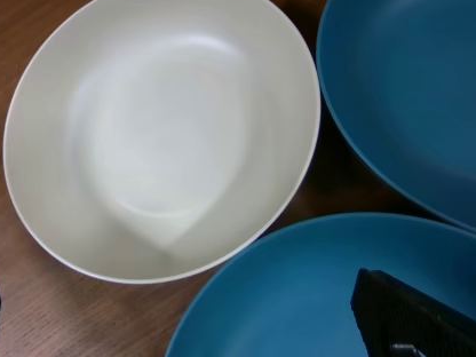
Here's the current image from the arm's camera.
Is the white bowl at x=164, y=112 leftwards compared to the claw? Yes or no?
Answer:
yes
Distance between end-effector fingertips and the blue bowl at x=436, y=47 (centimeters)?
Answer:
The blue bowl at x=436, y=47 is 24.4cm away.
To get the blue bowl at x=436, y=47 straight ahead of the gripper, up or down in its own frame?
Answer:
The gripper should go up.
